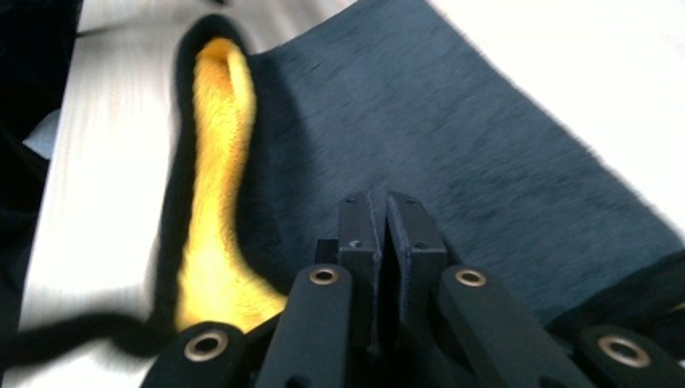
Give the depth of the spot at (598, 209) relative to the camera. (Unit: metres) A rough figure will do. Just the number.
0.09
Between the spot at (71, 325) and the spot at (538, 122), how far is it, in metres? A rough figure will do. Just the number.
0.19
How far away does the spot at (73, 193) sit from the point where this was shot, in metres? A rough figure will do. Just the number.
0.19
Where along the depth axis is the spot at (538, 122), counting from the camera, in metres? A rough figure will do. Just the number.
0.12
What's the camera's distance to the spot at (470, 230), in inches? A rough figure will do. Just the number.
4
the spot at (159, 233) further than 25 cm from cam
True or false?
false
